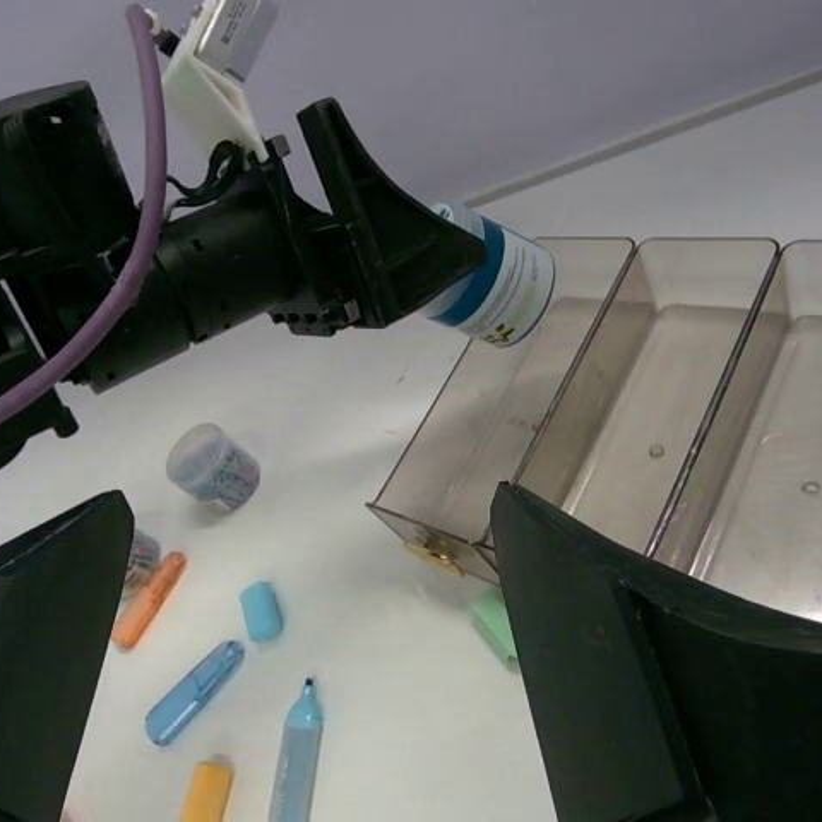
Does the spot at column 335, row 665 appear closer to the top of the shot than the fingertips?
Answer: No.
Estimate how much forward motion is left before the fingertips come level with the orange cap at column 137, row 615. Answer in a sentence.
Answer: Depth-wise, along the approach, the orange cap at column 137, row 615 lies in front of the fingers by 14.5 centimetres.
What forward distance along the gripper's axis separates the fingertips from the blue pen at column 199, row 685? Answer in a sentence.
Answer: The approach depth from the fingertips to the blue pen at column 199, row 685 is about 7.6 centimetres.
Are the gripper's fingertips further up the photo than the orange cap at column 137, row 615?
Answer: Yes.
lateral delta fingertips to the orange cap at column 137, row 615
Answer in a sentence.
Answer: The lateral offset of the orange cap at column 137, row 615 from the gripper fingertips is 15.2 centimetres to the left.
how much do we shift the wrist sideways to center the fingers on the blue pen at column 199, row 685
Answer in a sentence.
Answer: The off-center distance of the blue pen at column 199, row 685 from the gripper centerline is 8.7 centimetres to the left.
